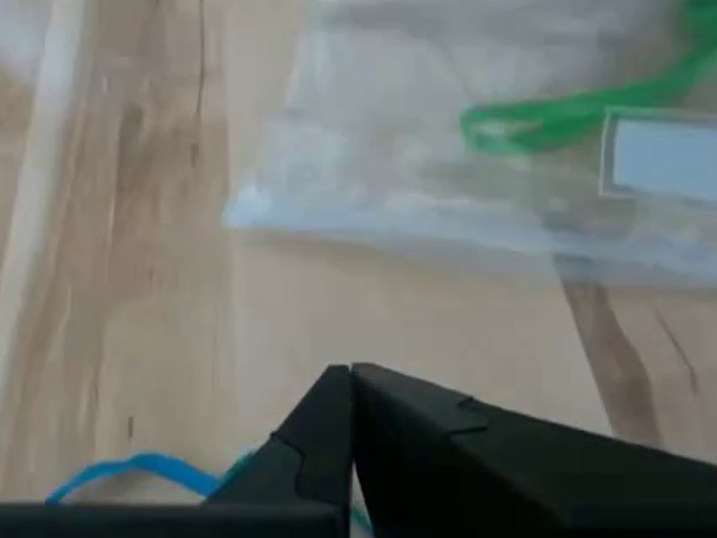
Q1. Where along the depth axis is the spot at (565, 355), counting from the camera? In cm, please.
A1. Roughly 14.2 cm.

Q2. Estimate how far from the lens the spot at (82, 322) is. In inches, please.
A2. Roughly 6.7 in.

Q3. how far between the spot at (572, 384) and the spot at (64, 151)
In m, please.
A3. Roughly 0.195 m.

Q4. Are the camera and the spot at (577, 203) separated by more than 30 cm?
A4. No.

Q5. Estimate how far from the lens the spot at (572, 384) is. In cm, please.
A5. Roughly 13.8 cm.

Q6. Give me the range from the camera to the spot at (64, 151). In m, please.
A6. Roughly 0.210 m.

